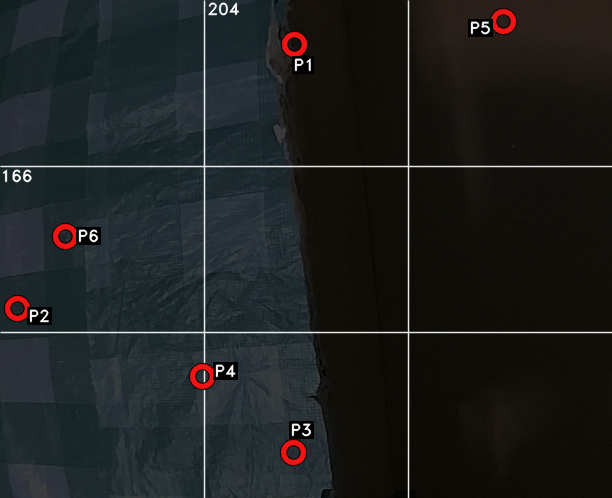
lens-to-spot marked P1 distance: 9.7 cm
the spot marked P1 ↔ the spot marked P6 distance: 17.1 cm
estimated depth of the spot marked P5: 20.1 cm
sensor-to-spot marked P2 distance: 23.0 cm
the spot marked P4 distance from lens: 20.8 cm
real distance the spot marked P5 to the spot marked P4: 19.0 cm
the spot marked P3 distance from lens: 19.8 cm
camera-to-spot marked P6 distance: 22.8 cm
